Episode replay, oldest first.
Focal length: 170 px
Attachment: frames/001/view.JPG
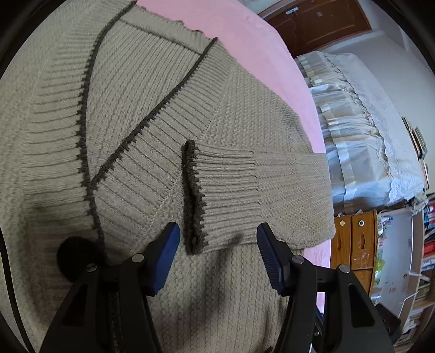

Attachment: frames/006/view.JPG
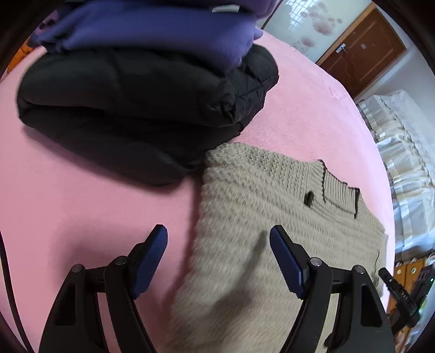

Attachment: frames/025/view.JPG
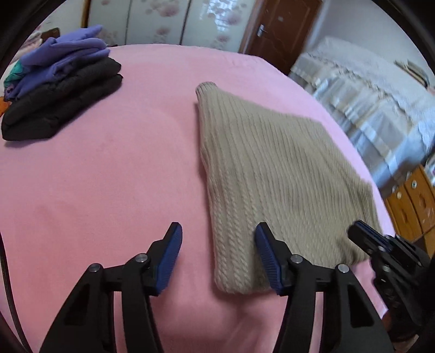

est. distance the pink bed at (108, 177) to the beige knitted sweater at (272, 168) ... 196 millimetres
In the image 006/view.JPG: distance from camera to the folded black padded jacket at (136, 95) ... 77 millimetres
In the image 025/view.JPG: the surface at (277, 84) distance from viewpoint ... 588 millimetres
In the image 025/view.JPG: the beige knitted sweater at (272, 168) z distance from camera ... 173 millimetres
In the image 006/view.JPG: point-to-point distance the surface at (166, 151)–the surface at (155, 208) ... 52 millimetres
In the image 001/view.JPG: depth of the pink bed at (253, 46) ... 300 millimetres
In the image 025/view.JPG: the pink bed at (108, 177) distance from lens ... 180 millimetres
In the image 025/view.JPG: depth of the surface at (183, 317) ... 109 millimetres
